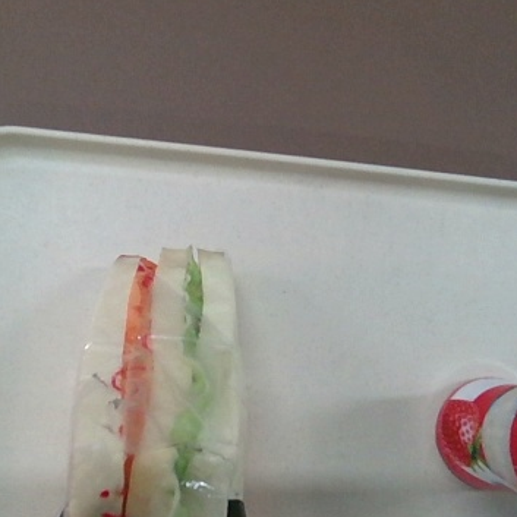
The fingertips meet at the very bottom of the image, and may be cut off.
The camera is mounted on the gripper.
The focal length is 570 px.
Lining up with the sandwich located at (x=155, y=418) — what's the left/right and up/down move for the gripper?
A: 0.4 centimeters right; 3.5 centimeters down
B: 0.4 centimeters right; 3.5 centimeters up
B: 0.4 centimeters right; 3.5 centimeters up
fingertips—the tray located at (x=377, y=271) distance?
A: 15.8 centimeters
B: 31.8 centimeters
A: 15.8 centimeters
How far away does the sandwich located at (x=155, y=418) sit from the point where this was shot?
A: 112.6 centimeters
B: 26.9 centimeters
C: 13.1 centimeters
D: 55.0 centimeters
C: 13.1 centimeters
